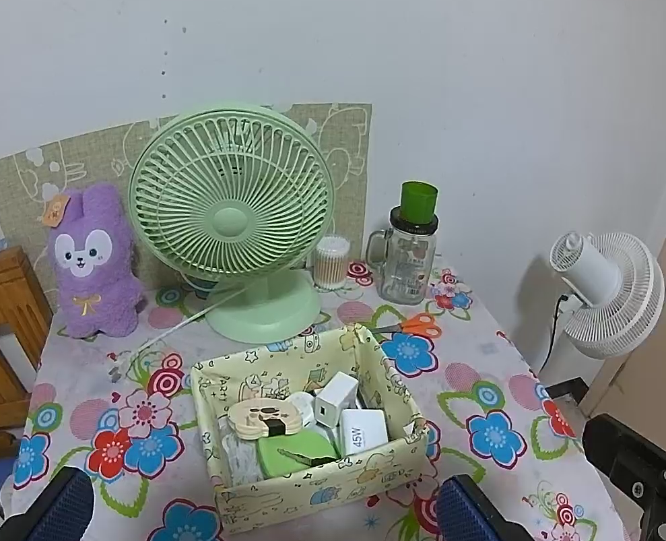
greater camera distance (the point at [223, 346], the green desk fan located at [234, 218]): the point at [223, 346]
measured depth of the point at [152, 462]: 38.4cm
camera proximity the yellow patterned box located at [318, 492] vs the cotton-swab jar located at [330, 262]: the yellow patterned box
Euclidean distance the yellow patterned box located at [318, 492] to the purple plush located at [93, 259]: 41.9cm
